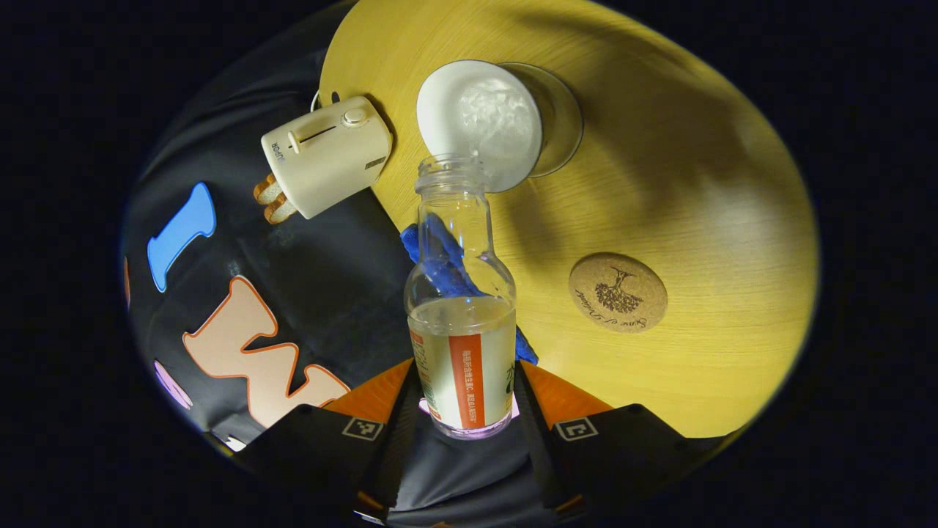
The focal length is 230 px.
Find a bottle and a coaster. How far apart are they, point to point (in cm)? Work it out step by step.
Bottle: at (460, 283), depth: about 10.0 cm
Coaster: at (617, 288), depth: about 17.2 cm
Offset across the image: about 13.2 cm
Depth offset = 17.2 - 10.0 = 7.2 cm
Straight-line distance = sqrt(offset across the image^2 + depth offset^2) = sqrt(13.2^2 + 7.2^2) = 15.0 cm
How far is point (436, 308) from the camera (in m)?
0.098
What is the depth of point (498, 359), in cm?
10.2
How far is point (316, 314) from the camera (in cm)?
39.6
